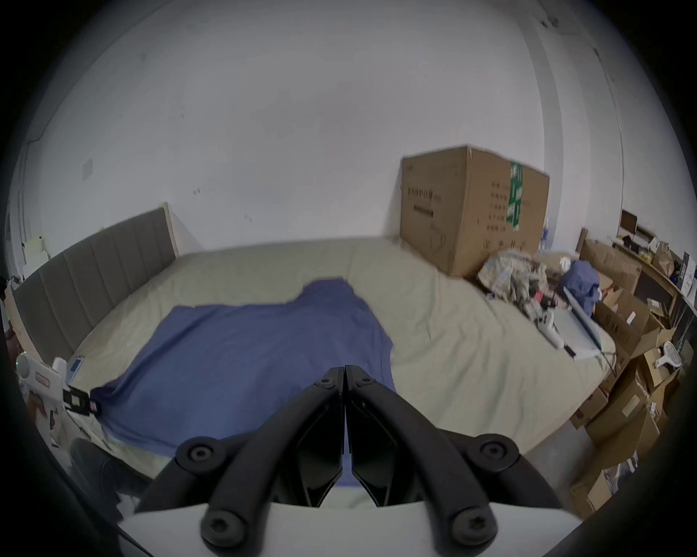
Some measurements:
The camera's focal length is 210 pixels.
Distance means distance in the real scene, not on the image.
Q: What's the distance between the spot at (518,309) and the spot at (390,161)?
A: 101.1 centimetres
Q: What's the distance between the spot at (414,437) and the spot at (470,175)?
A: 75.4 centimetres
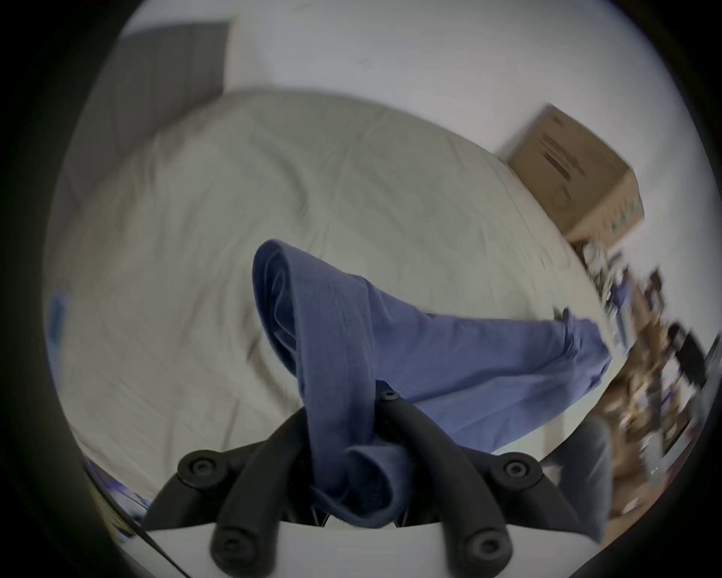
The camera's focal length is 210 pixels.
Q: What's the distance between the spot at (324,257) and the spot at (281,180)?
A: 16.3 centimetres
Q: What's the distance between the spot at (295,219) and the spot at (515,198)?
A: 73.8 centimetres
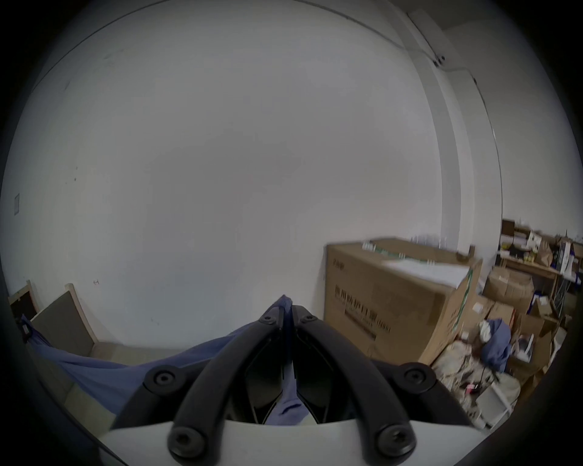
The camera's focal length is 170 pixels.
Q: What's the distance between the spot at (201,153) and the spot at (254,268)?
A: 57.1 centimetres
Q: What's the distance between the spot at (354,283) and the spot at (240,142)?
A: 74.3 centimetres
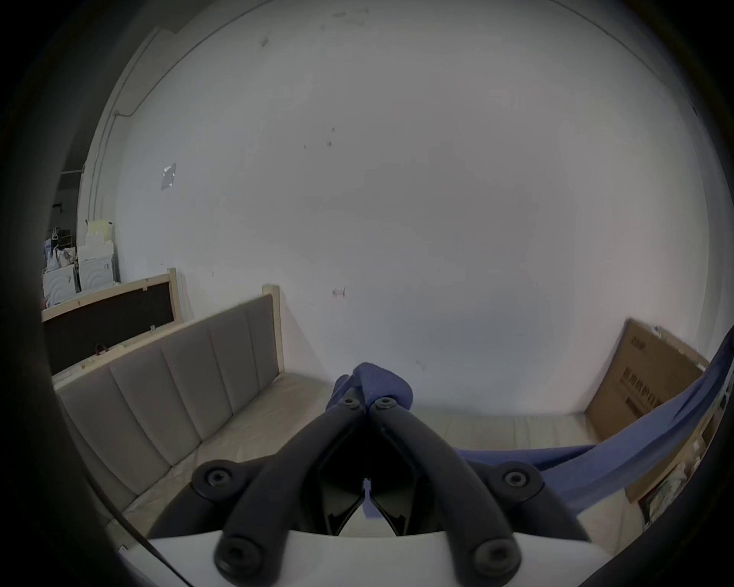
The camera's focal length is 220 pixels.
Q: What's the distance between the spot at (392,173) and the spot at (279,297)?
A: 64.2 centimetres
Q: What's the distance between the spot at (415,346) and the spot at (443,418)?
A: 30.1 centimetres
